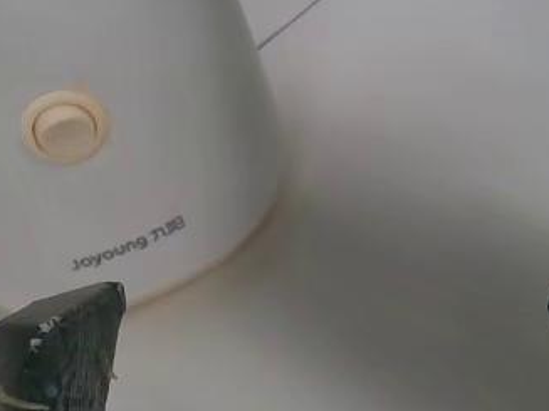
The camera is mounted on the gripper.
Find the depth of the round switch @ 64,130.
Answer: 18.3 cm
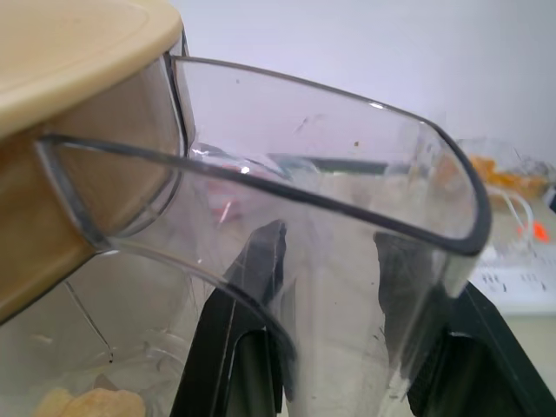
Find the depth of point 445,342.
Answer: 6.3 cm
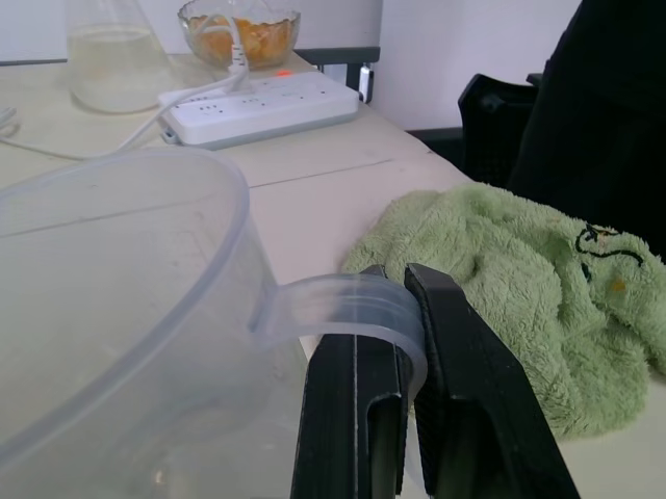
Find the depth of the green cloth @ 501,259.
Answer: 19.2 cm
